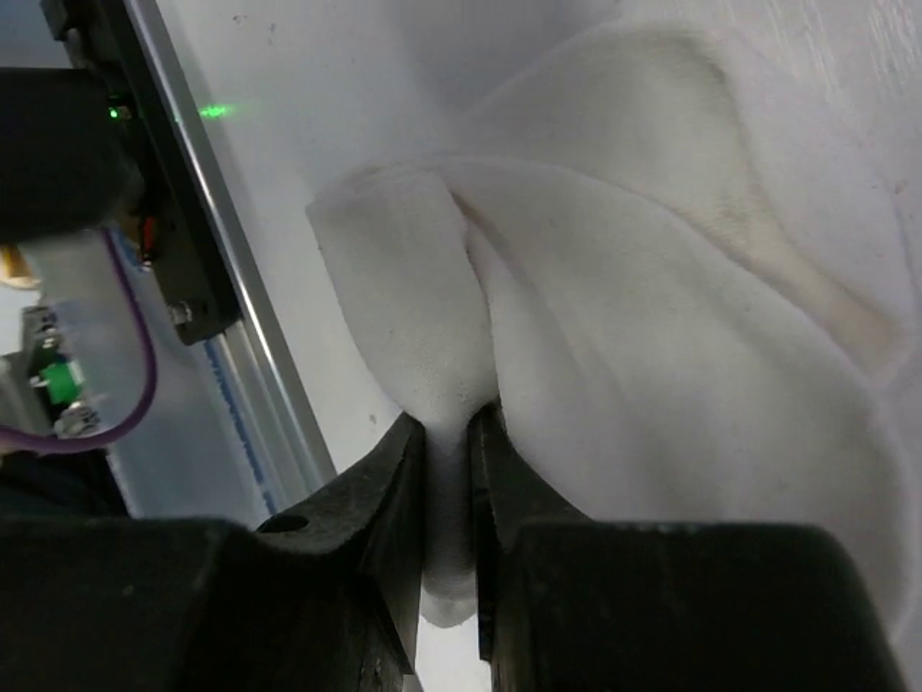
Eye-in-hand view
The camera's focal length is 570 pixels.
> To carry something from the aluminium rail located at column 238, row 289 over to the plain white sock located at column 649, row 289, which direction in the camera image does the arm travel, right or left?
Right.
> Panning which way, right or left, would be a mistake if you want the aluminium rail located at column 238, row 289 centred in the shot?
Right.
